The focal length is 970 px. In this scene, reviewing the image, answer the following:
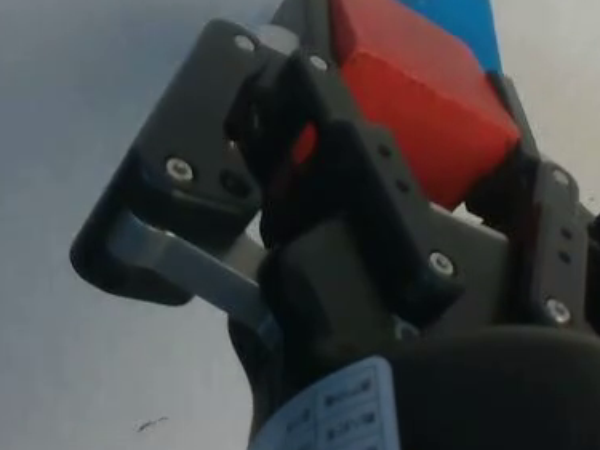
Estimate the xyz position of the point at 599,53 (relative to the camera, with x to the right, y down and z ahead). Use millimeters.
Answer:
(114, -65, 374)

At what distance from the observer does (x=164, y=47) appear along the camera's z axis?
353mm

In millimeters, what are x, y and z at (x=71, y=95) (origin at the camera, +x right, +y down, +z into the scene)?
(-85, -48, 359)

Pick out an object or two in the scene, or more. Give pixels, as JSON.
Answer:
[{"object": "red cube", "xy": [413, 101]}]

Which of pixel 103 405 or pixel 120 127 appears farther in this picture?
pixel 103 405

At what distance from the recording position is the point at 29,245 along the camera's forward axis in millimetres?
393

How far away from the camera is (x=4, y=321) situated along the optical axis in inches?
16.21

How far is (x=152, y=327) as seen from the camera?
42.2cm

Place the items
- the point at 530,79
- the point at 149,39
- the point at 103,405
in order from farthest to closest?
1. the point at 103,405
2. the point at 530,79
3. the point at 149,39

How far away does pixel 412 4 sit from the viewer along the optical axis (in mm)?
298

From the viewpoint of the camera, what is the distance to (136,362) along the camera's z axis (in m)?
0.432

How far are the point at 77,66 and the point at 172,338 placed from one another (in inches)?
5.23

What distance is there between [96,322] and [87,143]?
87 millimetres

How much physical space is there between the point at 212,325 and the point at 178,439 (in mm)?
70

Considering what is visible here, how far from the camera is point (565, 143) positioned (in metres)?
0.394

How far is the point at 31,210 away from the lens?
38.4 centimetres

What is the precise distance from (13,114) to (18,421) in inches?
6.15

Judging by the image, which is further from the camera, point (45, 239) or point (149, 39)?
point (45, 239)
